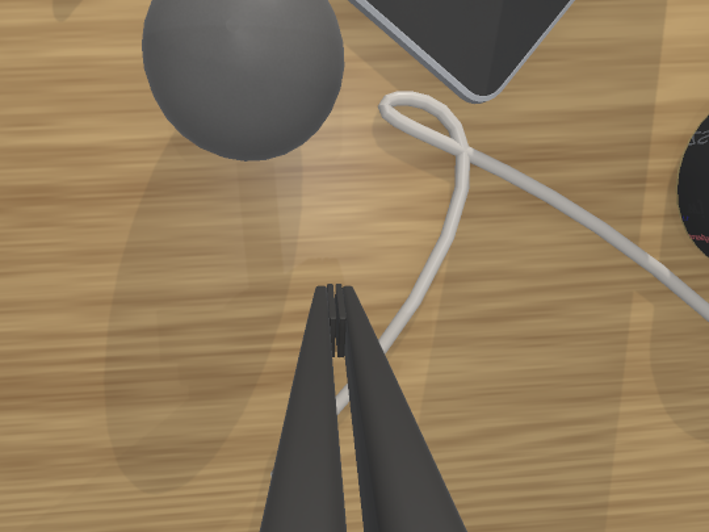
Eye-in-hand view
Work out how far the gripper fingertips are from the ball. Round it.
It's 9 cm.
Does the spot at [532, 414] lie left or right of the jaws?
For the spot at [532, 414], it's right.
